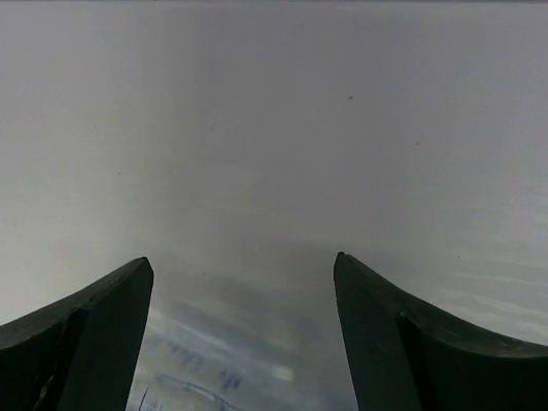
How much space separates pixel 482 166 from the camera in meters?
0.144

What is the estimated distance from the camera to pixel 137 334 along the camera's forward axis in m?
0.128

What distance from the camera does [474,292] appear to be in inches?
5.66

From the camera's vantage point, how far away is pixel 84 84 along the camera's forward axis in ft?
0.606

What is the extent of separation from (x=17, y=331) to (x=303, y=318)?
4.07 inches

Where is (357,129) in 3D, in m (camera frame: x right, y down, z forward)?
(0.031, -0.028, 0.154)

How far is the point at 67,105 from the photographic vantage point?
18.7 cm

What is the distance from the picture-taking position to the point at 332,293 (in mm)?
156

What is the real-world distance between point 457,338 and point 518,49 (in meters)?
0.113

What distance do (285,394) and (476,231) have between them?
0.094m

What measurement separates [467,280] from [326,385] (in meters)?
0.065

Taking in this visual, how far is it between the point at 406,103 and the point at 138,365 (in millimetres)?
155

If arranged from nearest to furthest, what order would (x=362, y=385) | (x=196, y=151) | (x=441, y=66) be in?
(x=362, y=385), (x=441, y=66), (x=196, y=151)

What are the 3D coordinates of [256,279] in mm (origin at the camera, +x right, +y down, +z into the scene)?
(-7, 29, 163)

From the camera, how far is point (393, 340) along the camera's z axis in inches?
3.43

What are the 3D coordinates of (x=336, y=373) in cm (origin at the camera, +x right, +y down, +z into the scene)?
(2.4, 6.4, 15.5)

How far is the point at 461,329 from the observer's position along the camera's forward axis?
0.266 feet

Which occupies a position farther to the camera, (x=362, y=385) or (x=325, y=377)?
(x=325, y=377)

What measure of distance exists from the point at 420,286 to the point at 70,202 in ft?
0.507

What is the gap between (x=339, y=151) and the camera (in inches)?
6.13

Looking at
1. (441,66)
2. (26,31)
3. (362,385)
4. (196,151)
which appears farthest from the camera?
(26,31)

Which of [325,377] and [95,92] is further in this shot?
[95,92]
